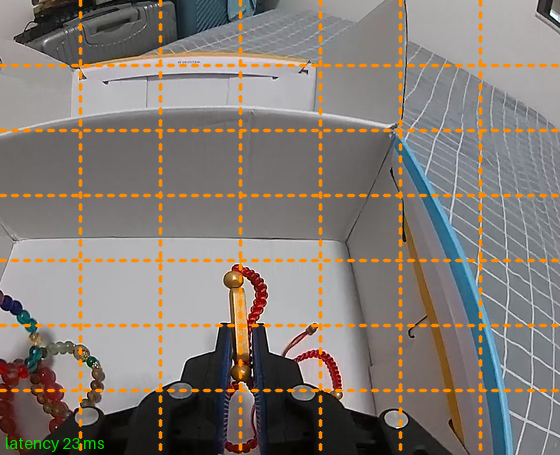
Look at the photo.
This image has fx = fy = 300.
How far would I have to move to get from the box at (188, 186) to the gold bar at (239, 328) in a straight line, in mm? 125mm
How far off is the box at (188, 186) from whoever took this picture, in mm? 201mm
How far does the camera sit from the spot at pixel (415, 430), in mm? 57mm
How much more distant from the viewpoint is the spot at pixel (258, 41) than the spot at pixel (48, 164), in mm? 562mm
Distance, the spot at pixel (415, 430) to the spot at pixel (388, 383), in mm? 124mm
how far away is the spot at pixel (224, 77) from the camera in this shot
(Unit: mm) 359mm
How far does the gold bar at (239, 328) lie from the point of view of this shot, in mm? 106mm
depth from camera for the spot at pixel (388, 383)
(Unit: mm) 165mm
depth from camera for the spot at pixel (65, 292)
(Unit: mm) 193mm
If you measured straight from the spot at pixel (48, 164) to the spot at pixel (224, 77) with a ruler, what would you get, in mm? 264mm
